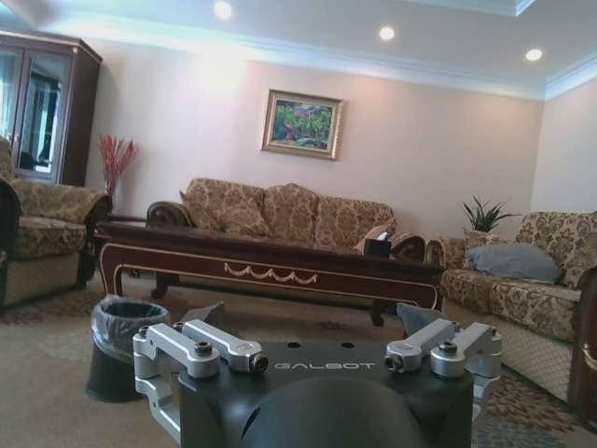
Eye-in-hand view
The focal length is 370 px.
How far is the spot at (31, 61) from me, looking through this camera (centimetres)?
340.2 centimetres

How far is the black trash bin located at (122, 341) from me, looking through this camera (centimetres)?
111.0 centimetres

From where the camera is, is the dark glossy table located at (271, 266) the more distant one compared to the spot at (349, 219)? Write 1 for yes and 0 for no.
0

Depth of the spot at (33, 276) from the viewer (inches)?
75.4 inches

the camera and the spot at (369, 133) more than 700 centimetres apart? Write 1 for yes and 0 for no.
0

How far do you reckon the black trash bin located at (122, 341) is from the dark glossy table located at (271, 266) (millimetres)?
811 millimetres

